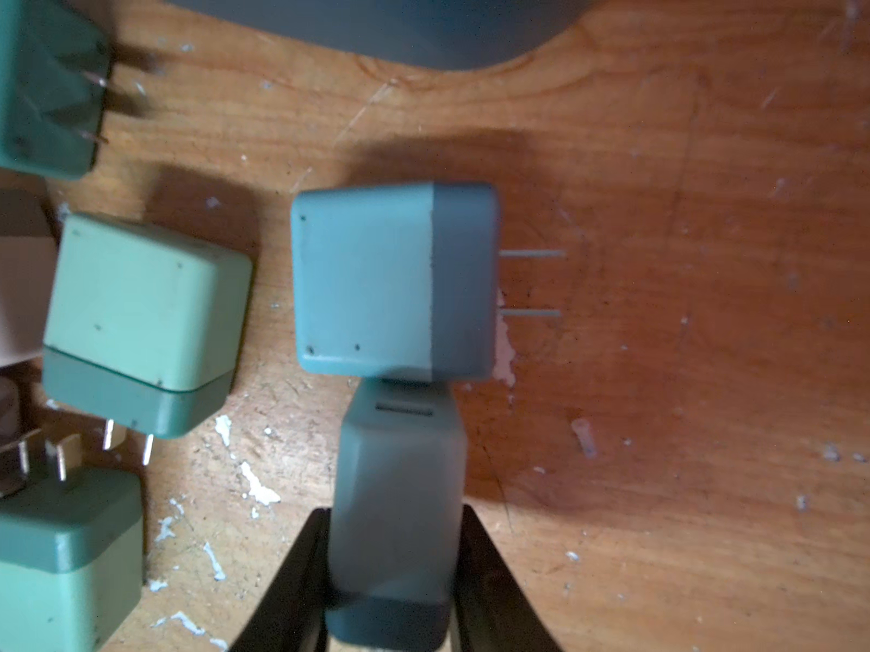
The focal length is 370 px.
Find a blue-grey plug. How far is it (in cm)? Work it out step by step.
Pixel: (397, 479)
Edges: (332, 508), (461, 522)
Apparent size = √((461 − 332)² + (522 − 508)²) = 130 px
True size ≈ 2.5 cm
Depth = focal length × true size ÷ apparent size = 370 × 2.5 ÷ 130 = 7.1 cm
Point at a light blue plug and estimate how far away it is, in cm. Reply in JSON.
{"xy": [365, 275], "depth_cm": 8.0}
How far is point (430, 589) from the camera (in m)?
0.071
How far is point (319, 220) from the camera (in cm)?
8.0
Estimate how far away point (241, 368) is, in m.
0.116
